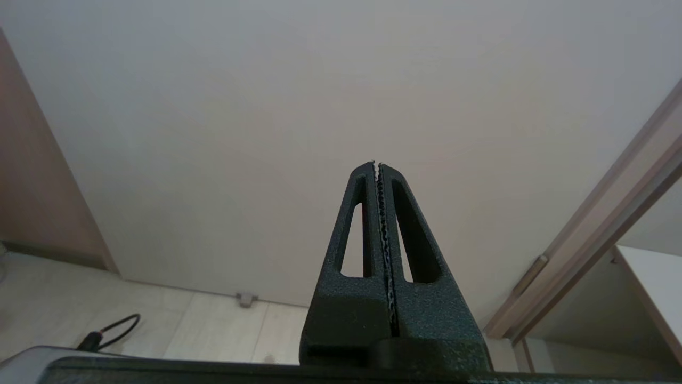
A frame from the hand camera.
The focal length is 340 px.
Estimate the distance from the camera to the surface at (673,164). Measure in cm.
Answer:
48 cm
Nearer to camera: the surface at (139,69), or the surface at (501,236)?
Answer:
the surface at (139,69)
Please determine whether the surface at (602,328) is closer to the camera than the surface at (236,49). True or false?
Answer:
false
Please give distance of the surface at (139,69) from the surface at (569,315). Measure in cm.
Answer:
95 cm
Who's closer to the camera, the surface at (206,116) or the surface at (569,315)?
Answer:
the surface at (206,116)
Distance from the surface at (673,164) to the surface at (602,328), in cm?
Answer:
46 cm
